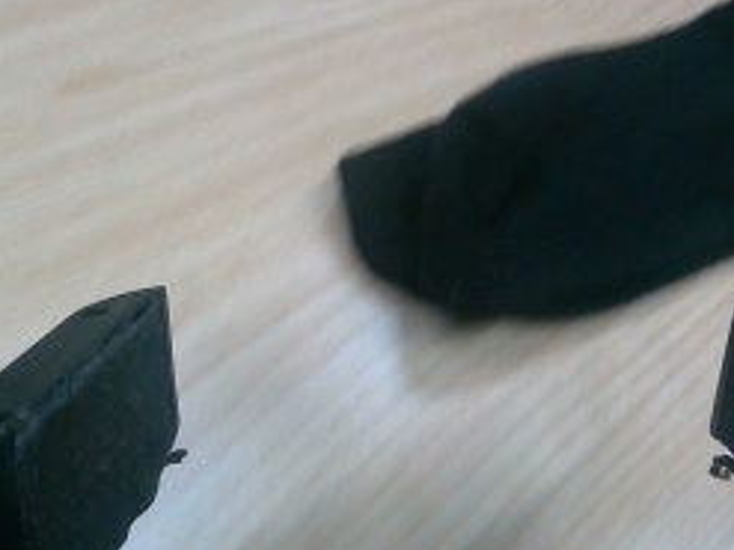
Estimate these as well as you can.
Q: Distance of the sock near 661,132 from the lens? [centimetres]
A: 19.3
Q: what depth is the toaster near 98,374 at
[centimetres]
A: can't see any toaster
